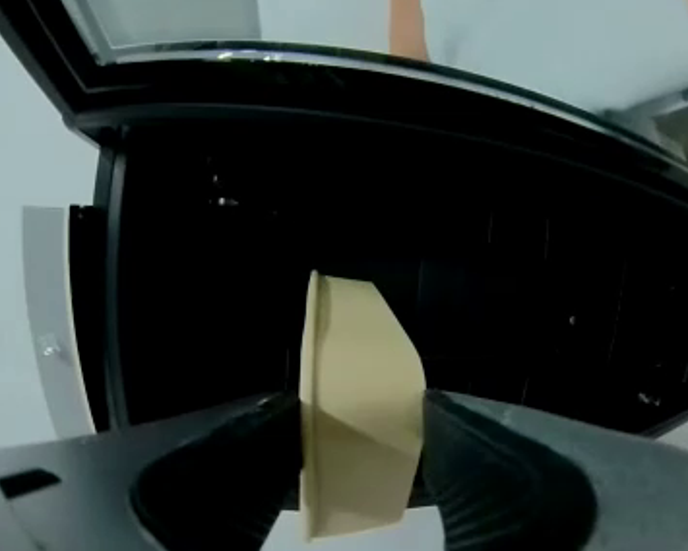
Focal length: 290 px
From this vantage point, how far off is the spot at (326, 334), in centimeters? 11.1 cm, roughly.
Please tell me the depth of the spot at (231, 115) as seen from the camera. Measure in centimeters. The camera is 16.5 cm from the spot at (231, 115).
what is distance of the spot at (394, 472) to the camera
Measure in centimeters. The depth is 9.8 cm.
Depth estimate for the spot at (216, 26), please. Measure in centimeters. About 13.4 cm.
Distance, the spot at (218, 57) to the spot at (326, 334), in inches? Just about 6.7 in.
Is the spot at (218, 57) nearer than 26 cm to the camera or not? Yes.
